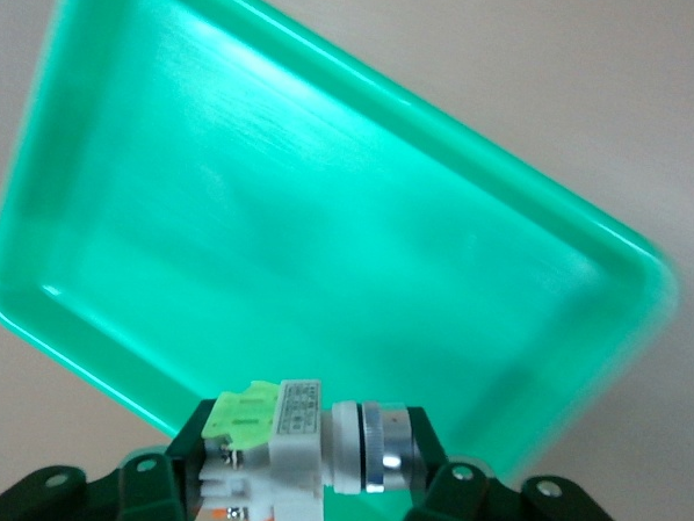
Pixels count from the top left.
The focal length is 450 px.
Input: Find which of the surface at [23, 456] and the surface at [465, 130] lies farther from the camera. Reply in plain English.
Output: It's the surface at [23, 456].
Input: Any idea how far the surface at [467, 339] is from the surface at [23, 456]? No need to be exact. Reply in plain English.
Output: Roughly 35cm in a straight line.
Input: Looking at this photo, is the surface at [476, 105] farther from the camera than the surface at [486, 449]? Answer yes or no.
Output: No.
